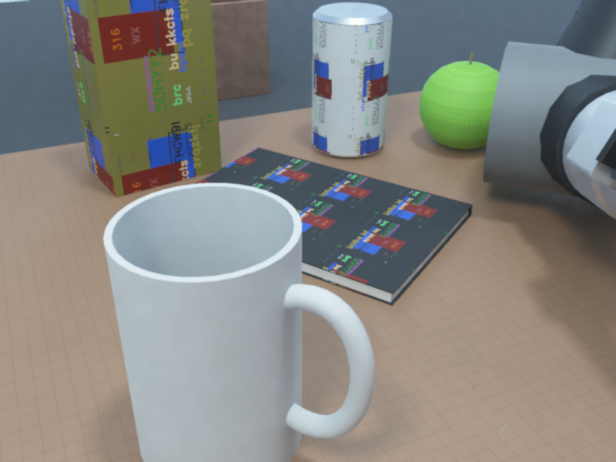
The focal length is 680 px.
camera to the book near [353, 221] distance pls
1. 703 millimeters
2. 1023 millimeters
3. 331 millimeters
4. 482 millimeters
-> 4
Say whether the can near [349, 78] is located less than 1000 millimeters from the camera that shot this.
1. Yes
2. No
-> 1
So how far is point [238, 359] from point [381, 228]?
1. 153 millimeters
2. 236 millimeters
-> 2
What's the distance to the mug near [224, 327] from the camera position?
1. 512 millimeters
2. 248 millimeters
3. 120 millimeters
-> 2
Find the depth of point [363, 239].
1. 310 millimeters
2. 461 millimeters
-> 2
What distance separates point [381, 228] from the camera?
1. 1526 millimeters
2. 1034 millimeters
3. 700 millimeters
4. 474 millimeters
-> 4
Estimate the real-world distance between the mug near [224, 327] and the can near [349, 78].
1. 354 millimeters
2. 520 millimeters
-> 1
